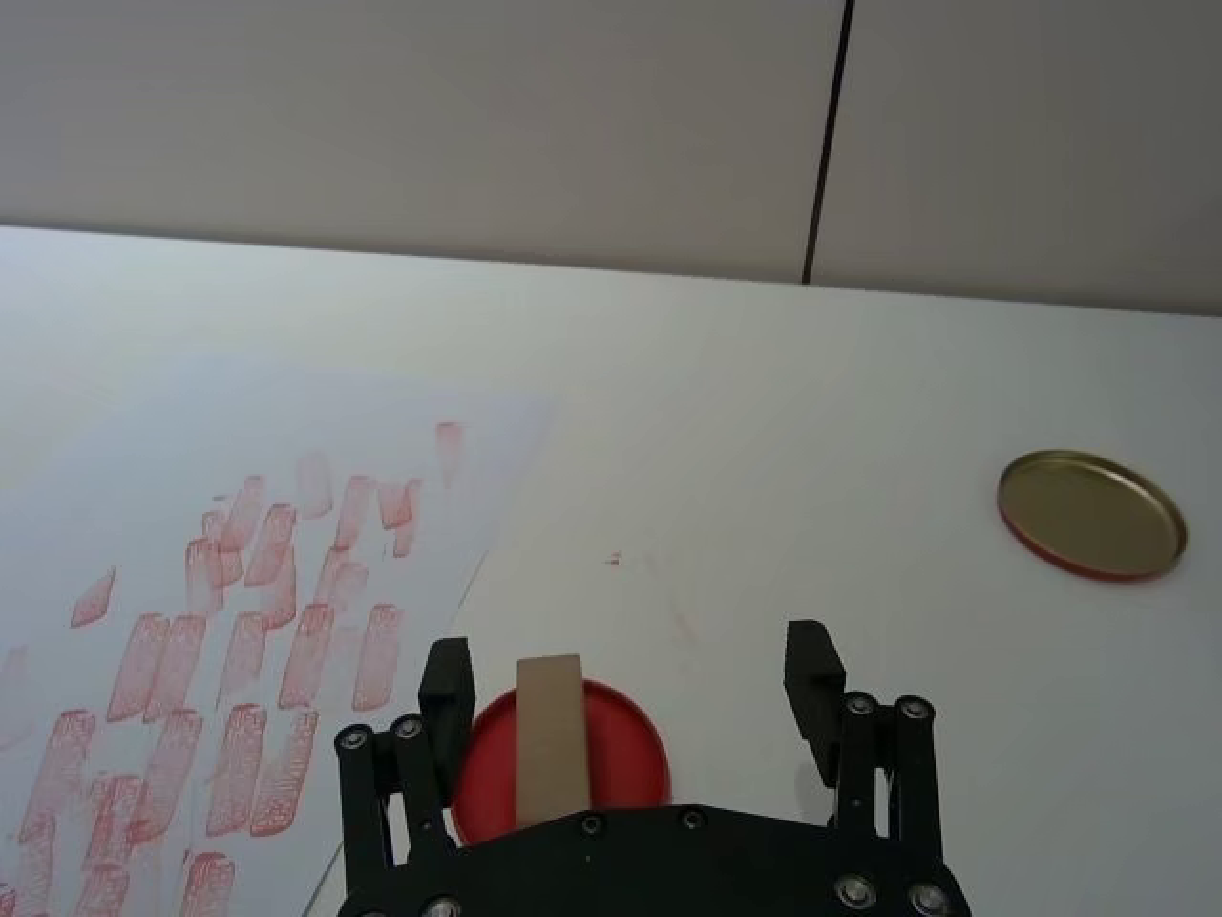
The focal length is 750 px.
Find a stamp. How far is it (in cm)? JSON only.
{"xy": [550, 738], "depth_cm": 20.5}
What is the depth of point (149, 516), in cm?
31.8
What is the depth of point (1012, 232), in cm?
38.0
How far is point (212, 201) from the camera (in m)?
0.471
